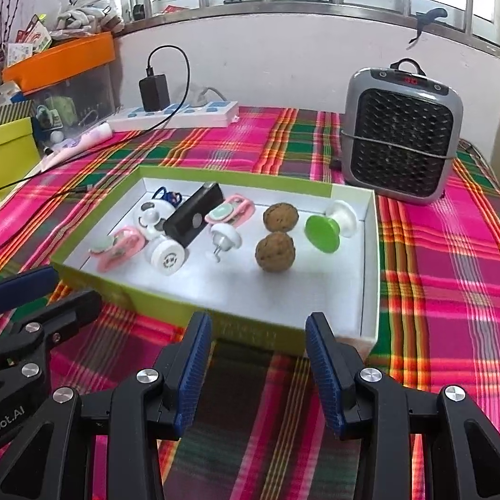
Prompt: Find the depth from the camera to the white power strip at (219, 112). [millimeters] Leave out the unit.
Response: 430

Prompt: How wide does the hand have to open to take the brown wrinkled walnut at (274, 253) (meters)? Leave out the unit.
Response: 0.03

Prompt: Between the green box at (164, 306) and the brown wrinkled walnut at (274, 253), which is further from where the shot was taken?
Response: brown wrinkled walnut

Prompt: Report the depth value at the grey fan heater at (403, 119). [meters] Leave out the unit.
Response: 0.22

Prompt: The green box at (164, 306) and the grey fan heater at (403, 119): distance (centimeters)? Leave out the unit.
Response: 25

